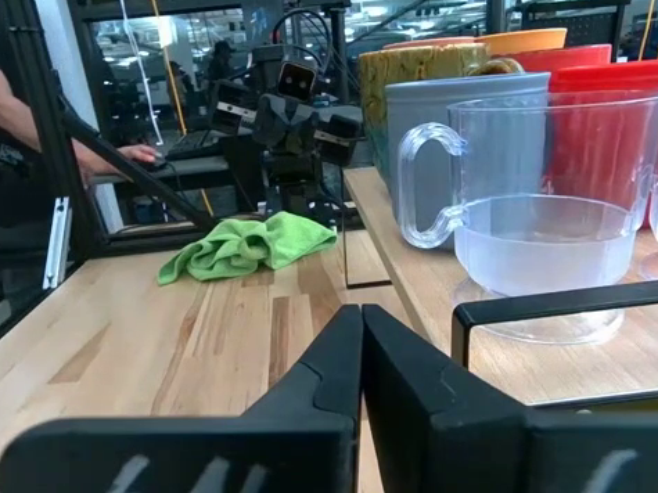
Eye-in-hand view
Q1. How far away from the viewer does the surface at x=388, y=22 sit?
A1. Roughly 3.540m.

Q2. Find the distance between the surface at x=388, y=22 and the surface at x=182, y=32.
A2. Roughly 1.606m.

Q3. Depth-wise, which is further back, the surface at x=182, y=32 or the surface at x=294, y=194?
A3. The surface at x=182, y=32.

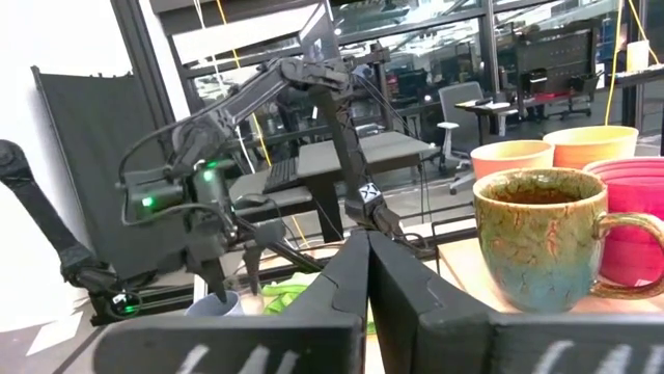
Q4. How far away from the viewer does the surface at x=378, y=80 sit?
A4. Roughly 1.667m.

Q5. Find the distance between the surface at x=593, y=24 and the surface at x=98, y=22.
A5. Roughly 4.223m.

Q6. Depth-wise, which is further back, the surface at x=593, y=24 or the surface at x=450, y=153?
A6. The surface at x=450, y=153.

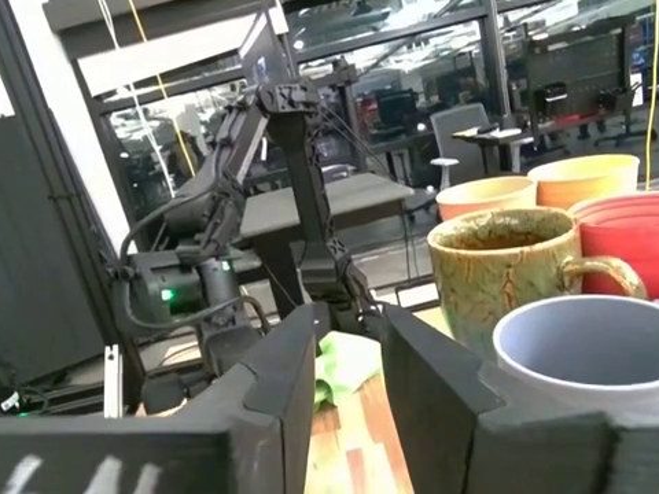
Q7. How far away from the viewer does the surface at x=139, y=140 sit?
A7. Roughly 3.651m.

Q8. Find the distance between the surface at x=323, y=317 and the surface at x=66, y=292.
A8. Roughly 3.081m.

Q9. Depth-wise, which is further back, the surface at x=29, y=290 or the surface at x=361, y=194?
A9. The surface at x=29, y=290.

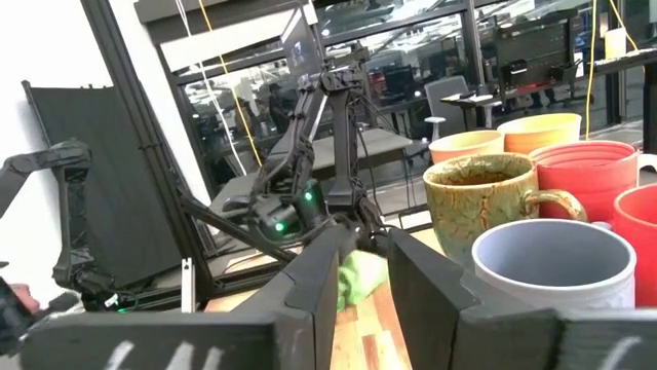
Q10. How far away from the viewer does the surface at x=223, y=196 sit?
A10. Roughly 1.448m.

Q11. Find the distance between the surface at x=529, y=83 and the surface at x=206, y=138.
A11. Roughly 3.212m.

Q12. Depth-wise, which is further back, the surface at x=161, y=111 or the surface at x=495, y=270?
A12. The surface at x=161, y=111.

